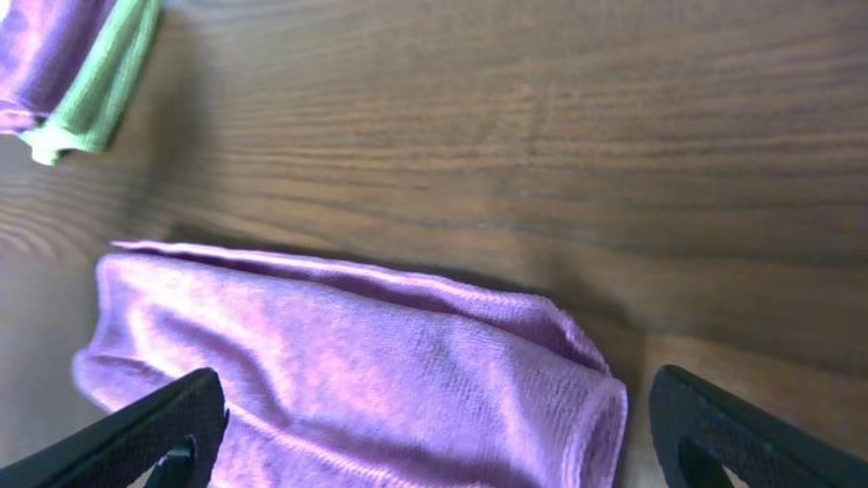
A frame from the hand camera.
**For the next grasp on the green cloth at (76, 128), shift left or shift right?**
left

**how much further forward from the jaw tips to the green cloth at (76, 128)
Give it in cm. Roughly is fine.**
30

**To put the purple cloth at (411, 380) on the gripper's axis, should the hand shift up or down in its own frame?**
down

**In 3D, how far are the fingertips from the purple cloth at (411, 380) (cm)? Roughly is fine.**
8

